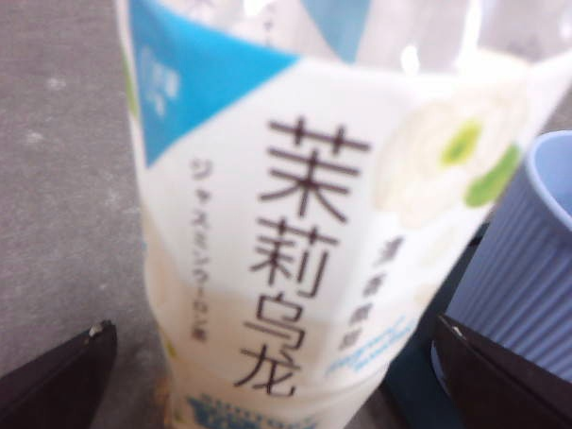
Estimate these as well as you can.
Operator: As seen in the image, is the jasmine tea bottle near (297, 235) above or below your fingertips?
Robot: Above
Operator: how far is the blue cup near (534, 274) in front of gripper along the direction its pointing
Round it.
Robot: 2 cm
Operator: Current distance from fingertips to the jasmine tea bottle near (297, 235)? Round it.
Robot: 7 cm
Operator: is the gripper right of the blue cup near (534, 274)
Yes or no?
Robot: No
